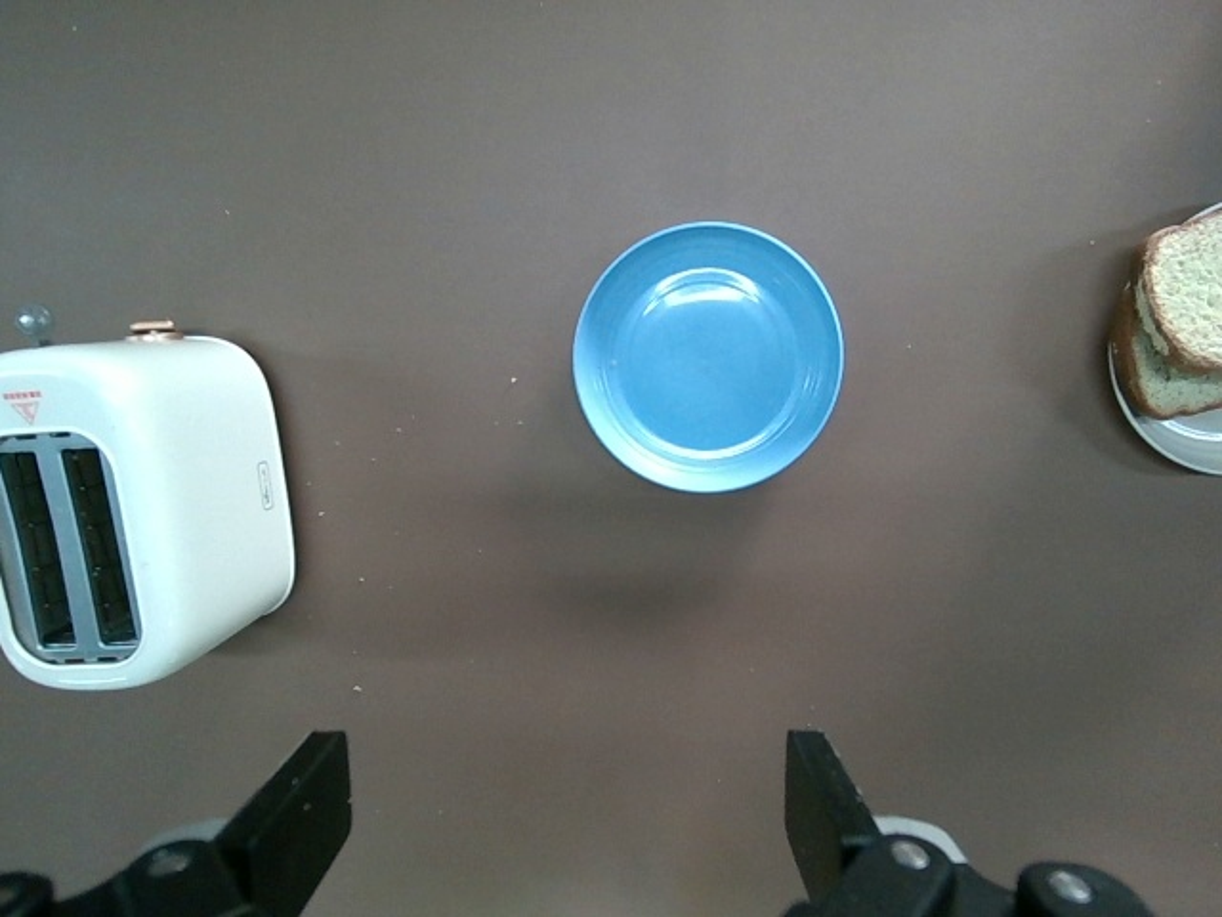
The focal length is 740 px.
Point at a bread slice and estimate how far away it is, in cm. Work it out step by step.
Location: (1177, 291)
Endpoints: (1178, 226), (1178, 365)
Size in the image = 365 - 226 = 139 px
Actual size ≈ 9.2 cm
Distance from the camera = focal length · actual size / size in the image = 740 · 9.2 / 139 = 49.0 cm
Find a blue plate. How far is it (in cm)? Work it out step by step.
Location: (711, 342)
Endpoints: (573, 358), (842, 358)
Size in the image = 842 - 573 = 269 px
Actual size ≈ 19.8 cm
Distance from the camera = focal length · actual size / size in the image = 740 · 19.8 / 269 = 54.5 cm
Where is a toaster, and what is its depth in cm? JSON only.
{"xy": [146, 526], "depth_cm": 45.1}
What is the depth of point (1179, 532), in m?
0.57
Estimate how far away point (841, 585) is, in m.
0.59
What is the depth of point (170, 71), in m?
0.56
